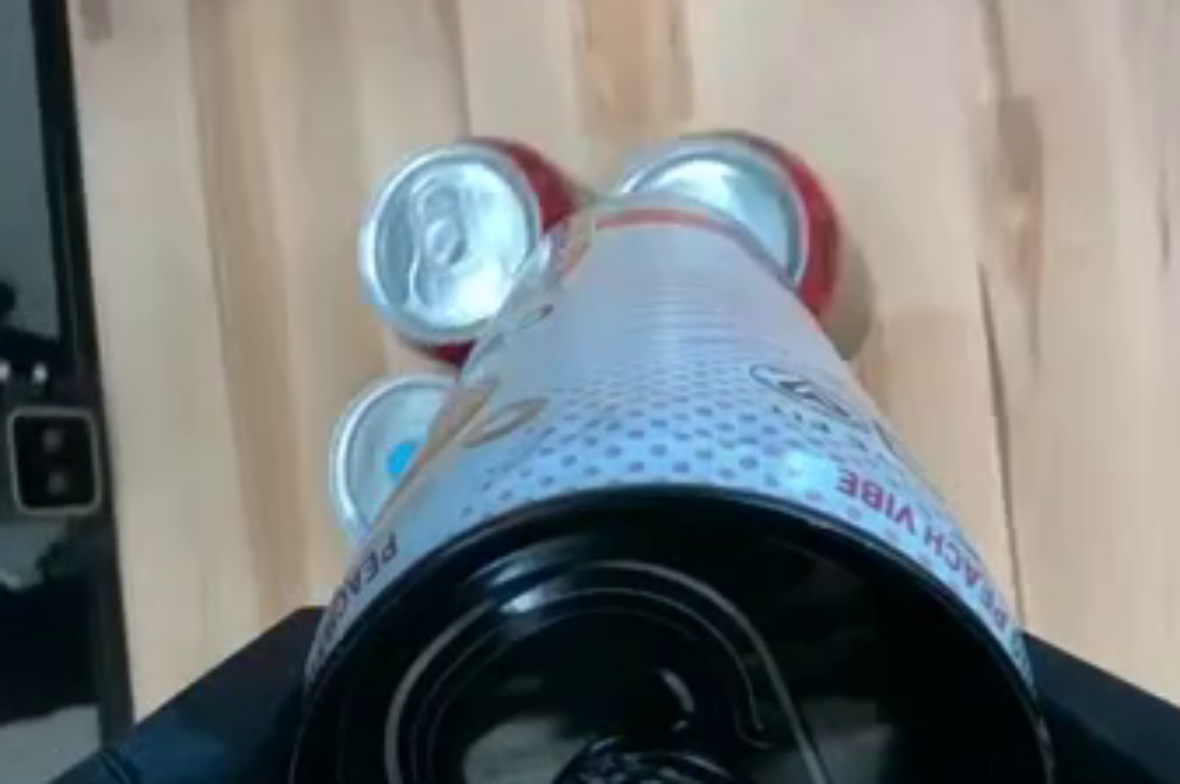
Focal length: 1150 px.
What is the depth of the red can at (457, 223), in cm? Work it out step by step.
Real size ~ 5.8 cm
Edges: (387, 320), (514, 145)
Apparent size = sqrt((514 - 387)**2 + (320 - 145)**2) = 216 px
Depth = focal length * real size / apparent size = 1150 * 5.8 / 216 = 30.9 cm
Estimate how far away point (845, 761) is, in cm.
8.2
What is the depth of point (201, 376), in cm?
48.1
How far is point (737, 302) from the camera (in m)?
0.126
